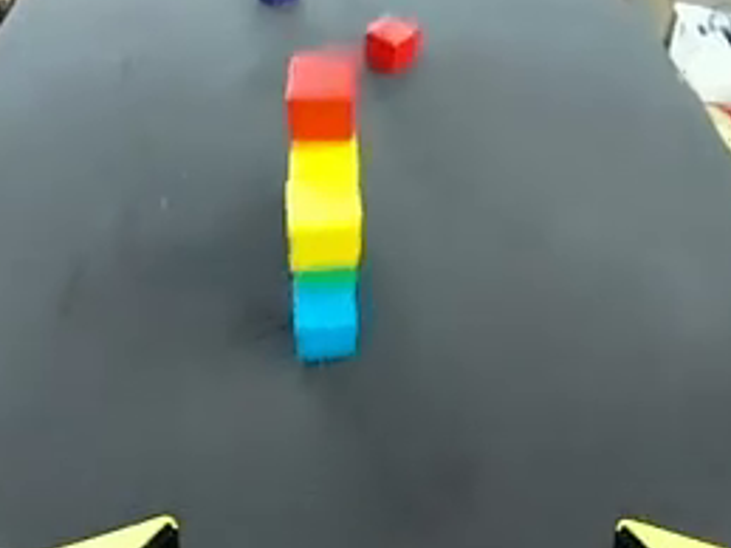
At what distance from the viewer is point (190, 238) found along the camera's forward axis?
35.7cm

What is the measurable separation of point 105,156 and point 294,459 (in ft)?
0.86

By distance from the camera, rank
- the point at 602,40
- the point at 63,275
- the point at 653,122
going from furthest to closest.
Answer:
the point at 602,40 > the point at 653,122 > the point at 63,275

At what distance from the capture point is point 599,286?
347 millimetres

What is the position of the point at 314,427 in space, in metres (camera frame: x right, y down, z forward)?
(-0.026, 0.077, 0.291)

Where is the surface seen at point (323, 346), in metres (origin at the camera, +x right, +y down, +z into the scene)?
(-0.022, 0.037, 0.304)

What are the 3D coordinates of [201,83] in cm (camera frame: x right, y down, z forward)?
(-13.1, -15.3, 44.8)

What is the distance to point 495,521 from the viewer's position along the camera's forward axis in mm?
265

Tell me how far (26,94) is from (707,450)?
57.7 centimetres

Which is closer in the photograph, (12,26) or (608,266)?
(608,266)

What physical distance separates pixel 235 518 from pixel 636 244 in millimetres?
299

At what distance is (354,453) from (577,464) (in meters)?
0.12

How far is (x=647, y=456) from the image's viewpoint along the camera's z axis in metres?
0.28

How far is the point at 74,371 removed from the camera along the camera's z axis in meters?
0.30

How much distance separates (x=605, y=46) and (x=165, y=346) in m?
0.47

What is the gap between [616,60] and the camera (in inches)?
19.57

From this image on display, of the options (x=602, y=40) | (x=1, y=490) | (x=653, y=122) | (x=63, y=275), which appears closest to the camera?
(x=1, y=490)

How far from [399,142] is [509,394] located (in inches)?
7.74

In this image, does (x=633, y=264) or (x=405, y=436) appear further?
(x=633, y=264)

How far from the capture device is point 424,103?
0.44 meters

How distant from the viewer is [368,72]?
18.07 inches

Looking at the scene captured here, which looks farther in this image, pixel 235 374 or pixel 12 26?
pixel 12 26

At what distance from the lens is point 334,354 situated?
31.0 centimetres
